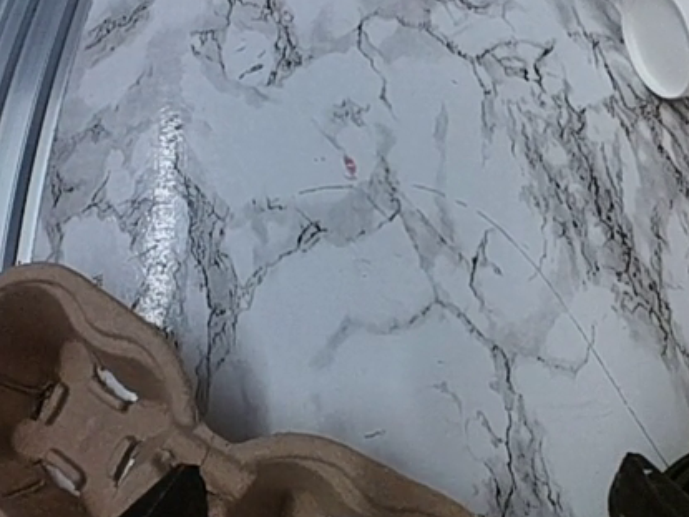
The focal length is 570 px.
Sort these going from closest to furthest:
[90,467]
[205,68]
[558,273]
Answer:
1. [90,467]
2. [558,273]
3. [205,68]

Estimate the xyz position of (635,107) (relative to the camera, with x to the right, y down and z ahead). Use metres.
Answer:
(0.146, -0.075, 0.255)

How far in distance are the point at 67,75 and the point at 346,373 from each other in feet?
0.675

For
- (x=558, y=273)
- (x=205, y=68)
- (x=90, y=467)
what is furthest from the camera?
(x=205, y=68)

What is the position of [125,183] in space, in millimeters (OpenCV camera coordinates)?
(-99, -32, 245)

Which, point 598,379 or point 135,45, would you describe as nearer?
point 598,379

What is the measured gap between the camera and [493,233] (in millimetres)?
235

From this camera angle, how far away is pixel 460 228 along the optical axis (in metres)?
0.236

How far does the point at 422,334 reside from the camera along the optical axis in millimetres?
223

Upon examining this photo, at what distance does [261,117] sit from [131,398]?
134mm

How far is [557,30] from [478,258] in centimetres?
13.7

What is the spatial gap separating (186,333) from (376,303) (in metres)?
0.077

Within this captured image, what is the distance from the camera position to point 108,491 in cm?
20.3

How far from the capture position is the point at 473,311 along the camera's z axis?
225 millimetres

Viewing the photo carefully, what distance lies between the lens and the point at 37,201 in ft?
0.802

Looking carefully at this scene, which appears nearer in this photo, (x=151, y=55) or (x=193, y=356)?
(x=193, y=356)

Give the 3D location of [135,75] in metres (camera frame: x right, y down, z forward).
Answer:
(-0.106, -0.088, 0.264)

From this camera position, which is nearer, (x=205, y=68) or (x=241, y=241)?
(x=241, y=241)

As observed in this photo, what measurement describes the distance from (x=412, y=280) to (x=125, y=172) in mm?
137

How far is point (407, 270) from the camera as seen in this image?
0.757 feet

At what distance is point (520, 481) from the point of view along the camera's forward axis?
0.668 feet

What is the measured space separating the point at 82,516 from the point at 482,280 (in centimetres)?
18.8

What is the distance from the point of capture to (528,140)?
0.249m
